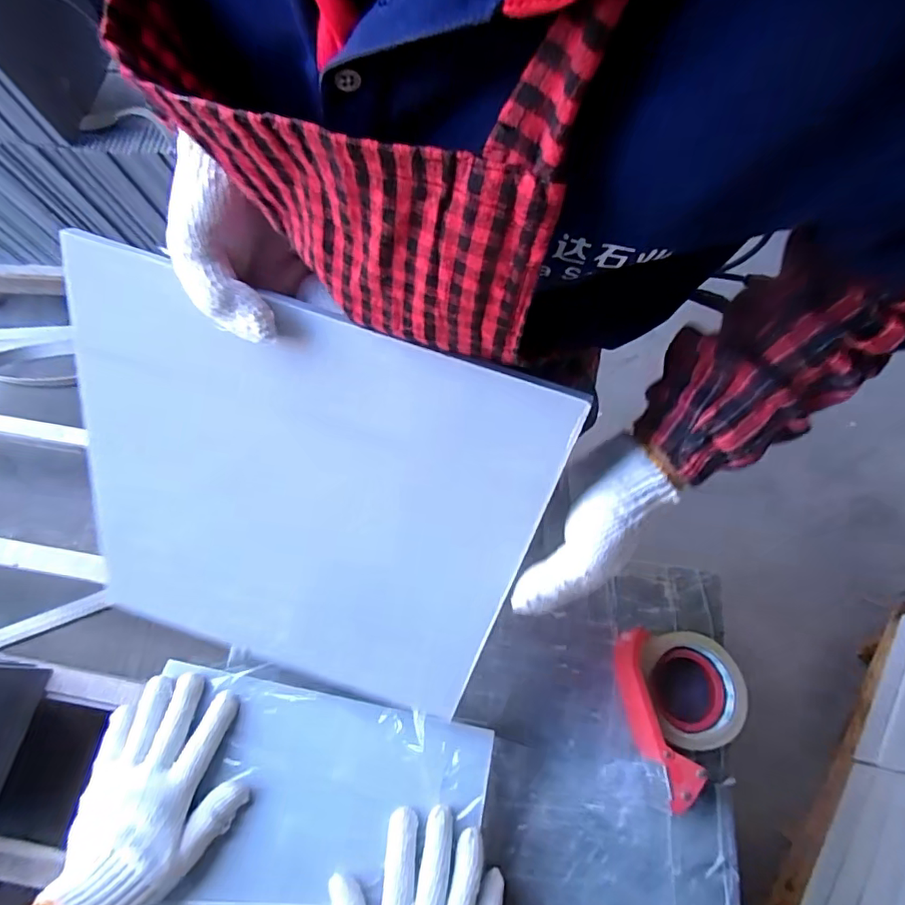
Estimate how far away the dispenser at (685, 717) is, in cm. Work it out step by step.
Edges: (630, 629), (690, 808)
Actual size ≈ 17.5 cm
Size in pixels = √((690 − 630)² + (808 − 629)²) = 189 px
Focal length ≈ 530 px
Distance from the camera = focal length × actual size / size in pixels = 530 × 17.5 / 189 = 49.1 cm
